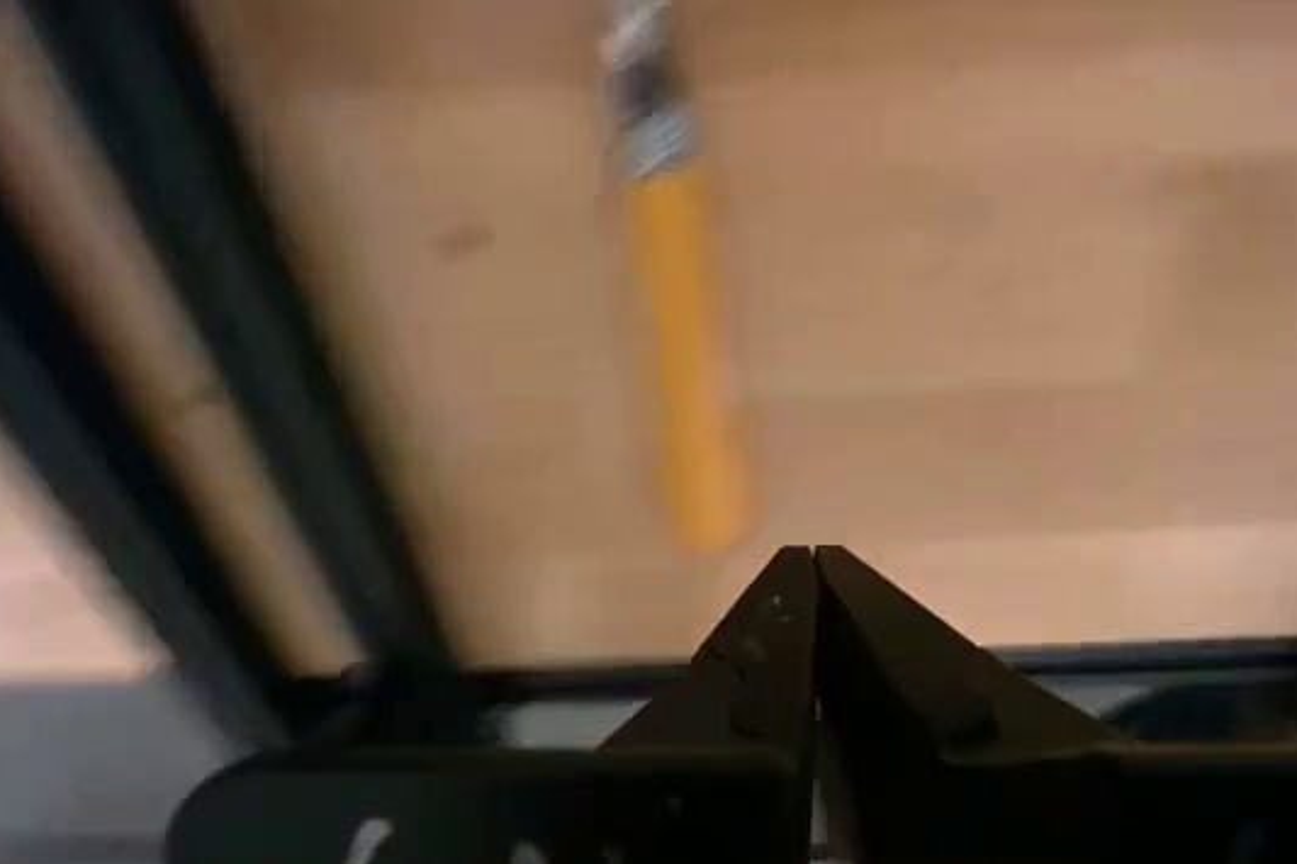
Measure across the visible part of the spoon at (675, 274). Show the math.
Actual span ~ 1.5 cm
Opposite edges: (643, 279), (710, 269)
Apparent span = sqrt((710 - 643)**2 + (279 - 269)**2) = 68 px
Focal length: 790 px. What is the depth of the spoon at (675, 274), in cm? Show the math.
Distance = focal length * actual span / apparent span = 790 * 1.5 / 68 = 17.4 cm
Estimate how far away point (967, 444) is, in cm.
19.5
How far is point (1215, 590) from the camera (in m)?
0.22
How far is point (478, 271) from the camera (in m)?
0.17
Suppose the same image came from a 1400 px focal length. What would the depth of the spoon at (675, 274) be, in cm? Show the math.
Distance = focal length * actual span / apparent span = 1400 * 1.5 / 68 = 30.9 cm
